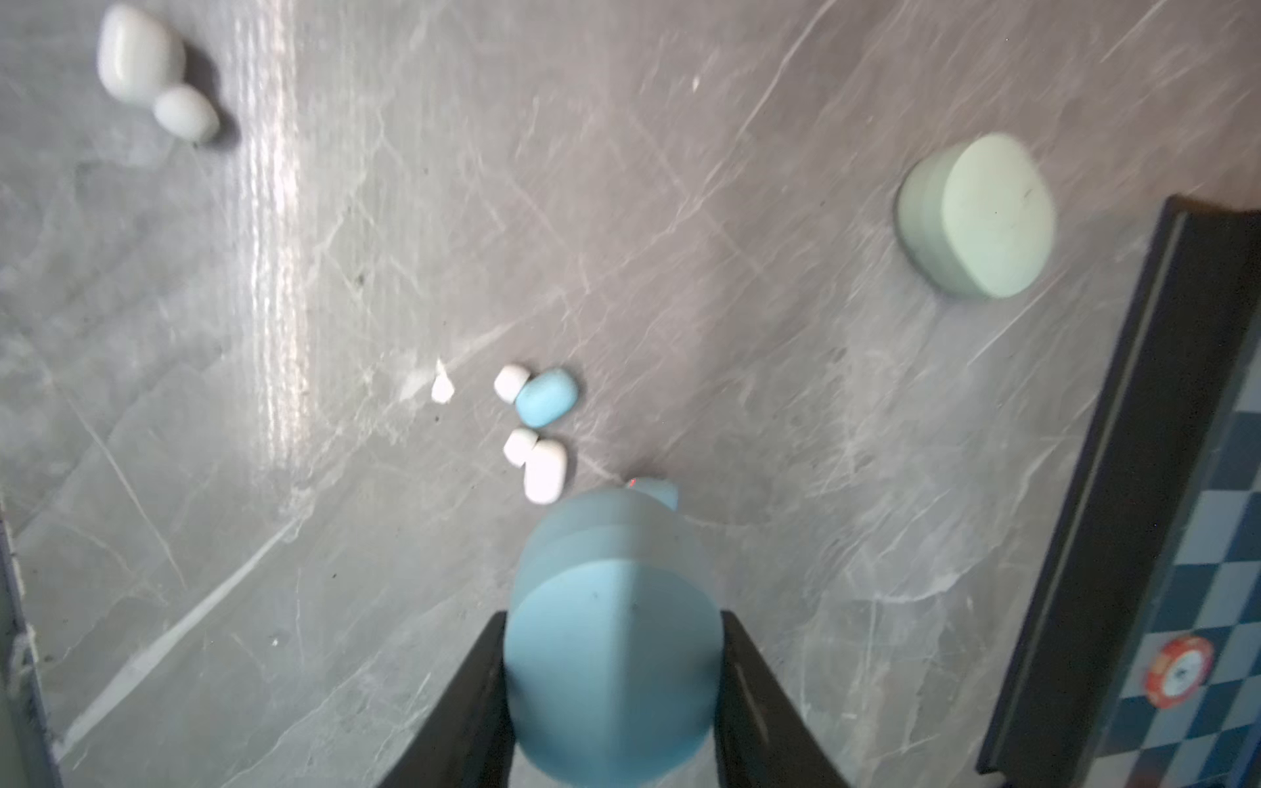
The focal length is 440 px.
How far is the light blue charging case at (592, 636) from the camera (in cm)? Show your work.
True span ≈ 4.0 cm
Edge pixels: (505, 636), (722, 636)
Apparent span = 722 - 505 = 217 px
Distance = focal length · true span / apparent span = 440 · 4.0 / 217 = 8.1 cm
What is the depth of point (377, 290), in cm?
14.0
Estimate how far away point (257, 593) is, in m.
0.15
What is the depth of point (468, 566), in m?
0.17
